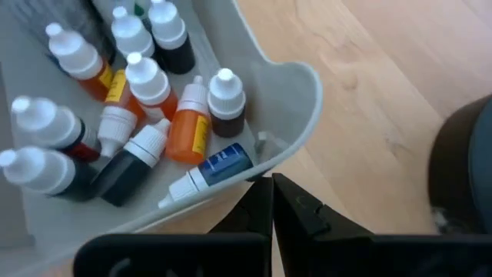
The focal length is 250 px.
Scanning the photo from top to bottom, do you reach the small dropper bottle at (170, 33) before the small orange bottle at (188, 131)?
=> yes
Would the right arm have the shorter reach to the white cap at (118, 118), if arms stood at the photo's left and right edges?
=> no
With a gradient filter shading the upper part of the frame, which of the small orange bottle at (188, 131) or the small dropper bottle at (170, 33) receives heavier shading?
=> the small dropper bottle
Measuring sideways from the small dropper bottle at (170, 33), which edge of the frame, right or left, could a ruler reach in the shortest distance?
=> left
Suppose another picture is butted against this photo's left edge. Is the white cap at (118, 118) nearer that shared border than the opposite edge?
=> yes
